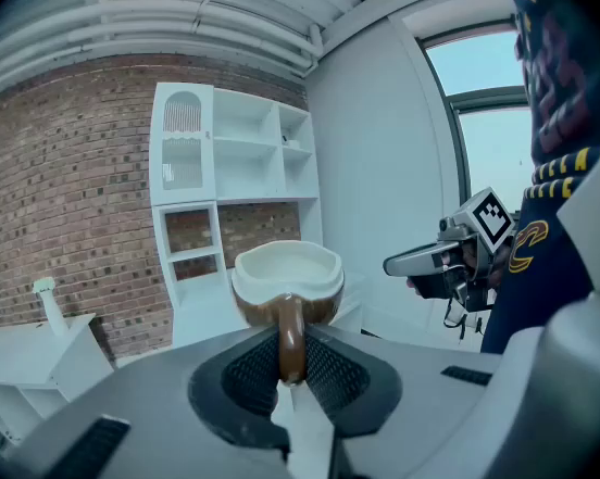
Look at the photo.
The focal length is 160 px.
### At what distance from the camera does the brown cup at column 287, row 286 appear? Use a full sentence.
From where the picture was taken, the brown cup at column 287, row 286 is about 11 cm away.

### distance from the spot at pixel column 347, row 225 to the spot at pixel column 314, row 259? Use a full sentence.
The spot at pixel column 347, row 225 and the spot at pixel column 314, row 259 sit about 130 cm from each other.

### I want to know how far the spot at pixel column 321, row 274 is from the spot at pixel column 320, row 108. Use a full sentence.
The distance separating the spot at pixel column 321, row 274 and the spot at pixel column 320, row 108 is roughly 184 cm.

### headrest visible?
No

